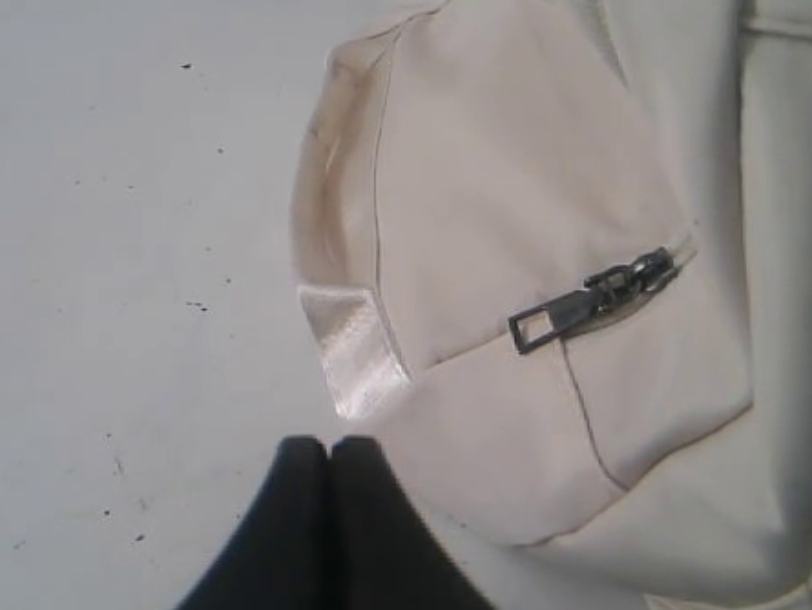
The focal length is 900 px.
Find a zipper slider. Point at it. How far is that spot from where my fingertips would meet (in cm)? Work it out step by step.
Where the fingertips would meet: at (326, 501), depth ≈ 12.0 cm
Zipper slider: at (619, 285), depth ≈ 19.6 cm
Forward = object depth - fingertip depth = 19.6 - 12.0 = 7.6 cm
Right of the fingertips ≈ 6.5 cm
Down from the fingertips ≈ -2.7 cm
Total distance = sqrt(forward^2 + right^2 + down^2) = sqrt(7.6^2 + 6.5^2 + (-2.7)^2) = 10.4 cm
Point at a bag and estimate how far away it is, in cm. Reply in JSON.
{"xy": [599, 194], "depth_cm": 21.5}
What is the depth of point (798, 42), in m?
0.12
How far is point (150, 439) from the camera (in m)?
0.26
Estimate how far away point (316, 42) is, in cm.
40.8
